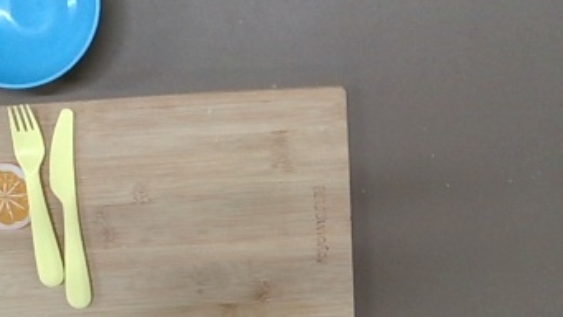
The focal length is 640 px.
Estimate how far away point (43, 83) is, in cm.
54.5
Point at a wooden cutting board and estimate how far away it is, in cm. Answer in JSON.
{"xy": [217, 193], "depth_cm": 54.7}
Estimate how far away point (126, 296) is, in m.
0.559
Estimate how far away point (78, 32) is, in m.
0.521
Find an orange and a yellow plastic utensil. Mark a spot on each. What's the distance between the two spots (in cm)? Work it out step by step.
Orange: at (0, 192), depth: about 54.4 cm
Yellow plastic utensil: at (30, 147), depth: about 53.8 cm
Gap across the image: about 4.7 cm
Depth gap = 54.4 - 53.8 = 0.6 cm
Distance = sqrt(gap across the image^2 + depth gap^2) = sqrt(4.7^2 + 0.6^2) = 4.7 cm
